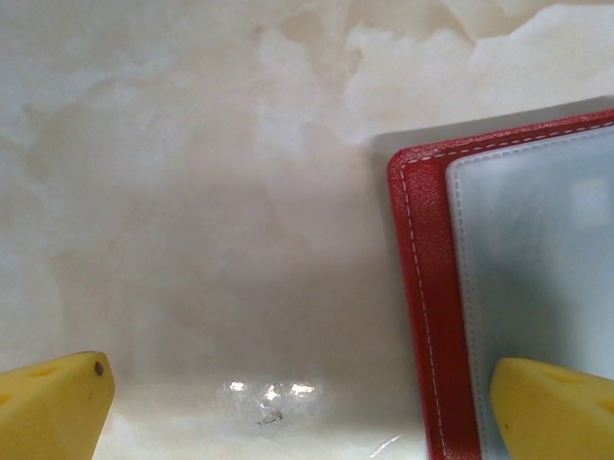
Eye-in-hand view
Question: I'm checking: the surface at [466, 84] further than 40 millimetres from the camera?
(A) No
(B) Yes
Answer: (B) Yes

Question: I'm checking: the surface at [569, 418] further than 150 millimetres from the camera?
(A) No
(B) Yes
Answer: (A) No

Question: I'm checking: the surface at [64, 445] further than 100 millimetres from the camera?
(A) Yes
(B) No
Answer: (B) No

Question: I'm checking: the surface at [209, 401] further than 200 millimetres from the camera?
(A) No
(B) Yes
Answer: (A) No

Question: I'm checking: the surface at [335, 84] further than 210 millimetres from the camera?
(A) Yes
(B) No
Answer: (B) No

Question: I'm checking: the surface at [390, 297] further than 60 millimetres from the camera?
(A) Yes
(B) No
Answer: (A) Yes

